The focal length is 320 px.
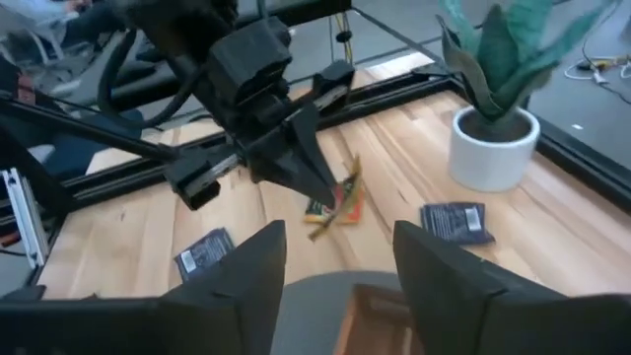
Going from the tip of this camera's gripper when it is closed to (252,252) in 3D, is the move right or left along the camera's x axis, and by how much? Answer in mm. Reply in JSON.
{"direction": "left", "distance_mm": 25}

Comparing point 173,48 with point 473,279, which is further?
point 173,48

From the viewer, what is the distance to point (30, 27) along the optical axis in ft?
9.80

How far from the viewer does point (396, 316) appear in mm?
290

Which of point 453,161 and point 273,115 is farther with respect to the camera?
point 453,161

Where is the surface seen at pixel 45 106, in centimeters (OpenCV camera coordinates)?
(-38.5, -10.4, 45.6)

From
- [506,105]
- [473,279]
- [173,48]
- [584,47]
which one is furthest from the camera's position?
[584,47]

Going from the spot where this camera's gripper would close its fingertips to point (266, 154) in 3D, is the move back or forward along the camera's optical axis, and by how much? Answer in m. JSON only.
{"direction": "forward", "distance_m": 0.136}

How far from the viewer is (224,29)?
0.26 m

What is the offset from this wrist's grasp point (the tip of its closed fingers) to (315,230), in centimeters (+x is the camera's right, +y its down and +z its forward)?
(-0.7, 4.7, 30.6)

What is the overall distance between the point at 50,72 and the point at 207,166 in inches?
152.78

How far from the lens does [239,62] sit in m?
0.21

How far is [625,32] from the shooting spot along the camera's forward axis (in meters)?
2.21

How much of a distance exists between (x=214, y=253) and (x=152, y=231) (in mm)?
133

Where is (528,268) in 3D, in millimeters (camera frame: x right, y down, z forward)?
(222, 92, 325)

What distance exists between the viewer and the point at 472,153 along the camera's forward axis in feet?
1.26

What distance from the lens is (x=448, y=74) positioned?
596 millimetres

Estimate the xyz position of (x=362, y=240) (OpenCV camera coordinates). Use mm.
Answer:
(60, 74, 391)

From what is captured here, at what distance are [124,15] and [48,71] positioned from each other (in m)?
3.87

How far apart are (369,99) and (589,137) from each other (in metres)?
1.60

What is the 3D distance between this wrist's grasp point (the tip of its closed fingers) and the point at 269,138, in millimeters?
151

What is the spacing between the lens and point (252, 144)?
24.1 centimetres

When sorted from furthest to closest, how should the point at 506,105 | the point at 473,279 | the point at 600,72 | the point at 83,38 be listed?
1. the point at 83,38
2. the point at 600,72
3. the point at 506,105
4. the point at 473,279

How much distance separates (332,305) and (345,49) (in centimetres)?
108.4

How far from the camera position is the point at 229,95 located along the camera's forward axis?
9.01 inches

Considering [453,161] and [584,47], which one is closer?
[453,161]

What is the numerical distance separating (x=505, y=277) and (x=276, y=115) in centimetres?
21.4
